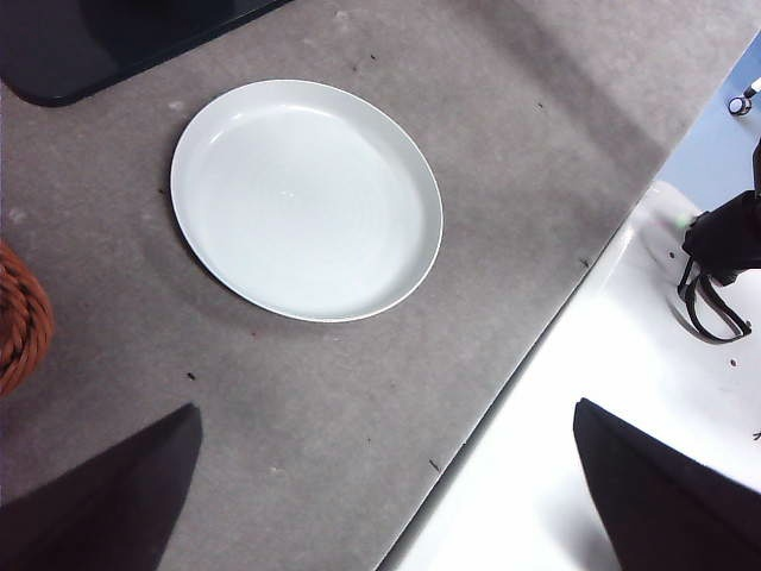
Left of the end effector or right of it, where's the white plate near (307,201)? left
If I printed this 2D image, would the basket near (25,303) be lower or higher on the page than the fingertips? higher
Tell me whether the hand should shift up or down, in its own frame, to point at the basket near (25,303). down
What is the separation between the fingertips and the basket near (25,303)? around 20.2 cm
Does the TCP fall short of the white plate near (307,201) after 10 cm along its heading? yes
